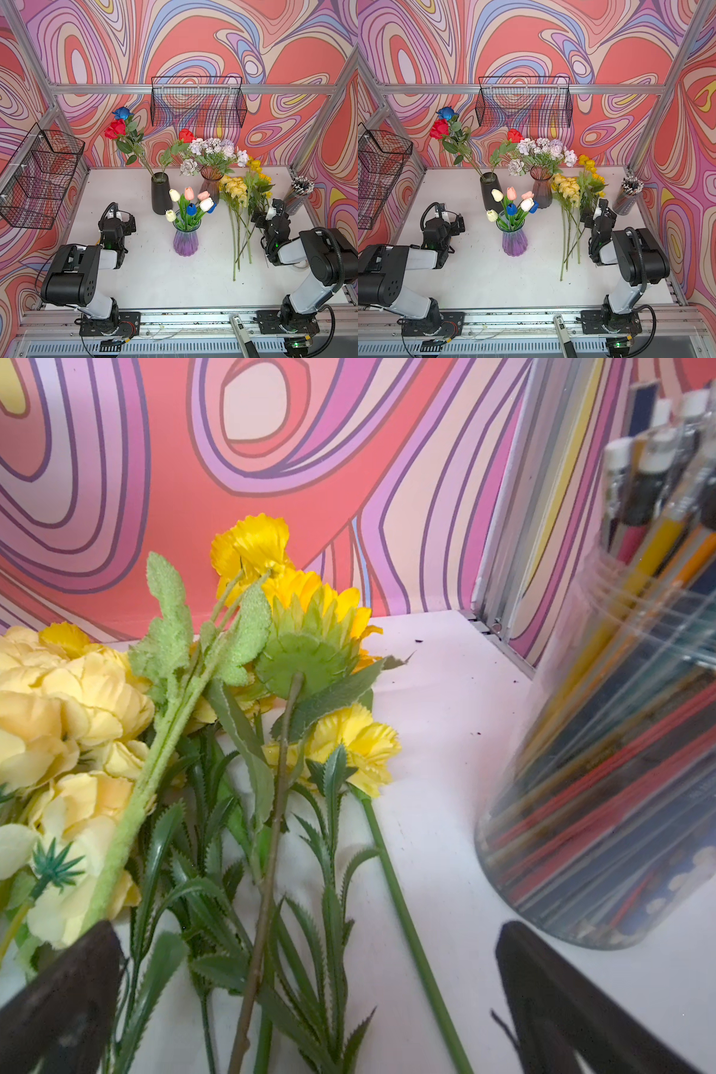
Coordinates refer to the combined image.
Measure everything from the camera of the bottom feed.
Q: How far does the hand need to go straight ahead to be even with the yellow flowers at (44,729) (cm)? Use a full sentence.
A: The gripper's remaining advance to be level with the yellow flowers at (44,729) is 8 centimetres.
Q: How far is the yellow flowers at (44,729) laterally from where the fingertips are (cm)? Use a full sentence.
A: The sideways correction needed to align the end effector with the yellow flowers at (44,729) is 11 centimetres to the left.
